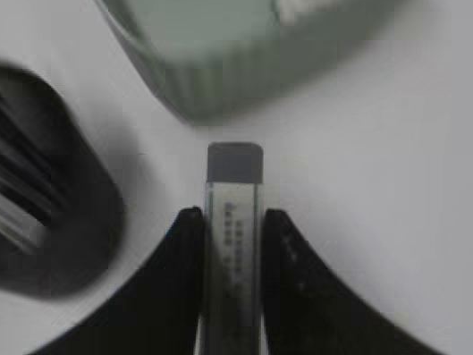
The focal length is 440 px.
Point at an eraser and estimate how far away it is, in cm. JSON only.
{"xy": [233, 195], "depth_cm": 10.6}
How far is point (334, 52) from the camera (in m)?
0.282
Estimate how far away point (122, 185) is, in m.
0.265
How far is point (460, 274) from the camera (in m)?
0.253
